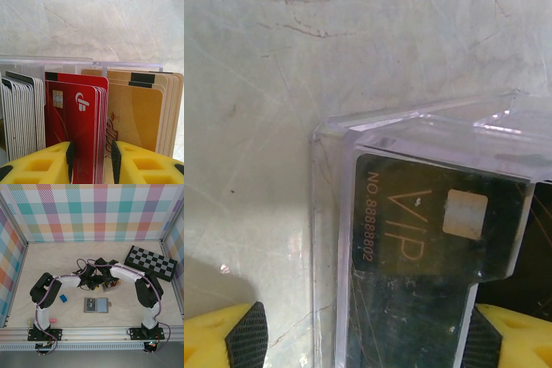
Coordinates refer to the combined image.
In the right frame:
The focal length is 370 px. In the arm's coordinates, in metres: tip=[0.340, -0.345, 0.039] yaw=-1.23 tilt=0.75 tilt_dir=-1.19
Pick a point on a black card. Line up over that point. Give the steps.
Black card: pixel (421, 268)
Where the gripper would land: (315, 285)
Gap right in the image ≈ 0.014 m
Gap up in the image ≈ 0.014 m
Image right, in the arm's axes = (cos(yaw), sin(yaw)) = (cos(-1.23), sin(-1.23)) = (0.334, -0.942)
Image up, in the arm's axes = (-sin(yaw), cos(yaw)) = (0.942, 0.334)
Move = gap right × image right + gap up × image up = 0.014 × (0.334, -0.942) + 0.014 × (0.942, 0.334) = (0.018, -0.009) m
New position = tip + move = (0.340, -0.345) + (0.018, -0.009) = (0.358, -0.354) m
Length of the move = √(0.018² + (-0.009)²) = 0.02012 m
Already lined up (within 0.02 m)? 0.02012 ≥ 0.02, so no
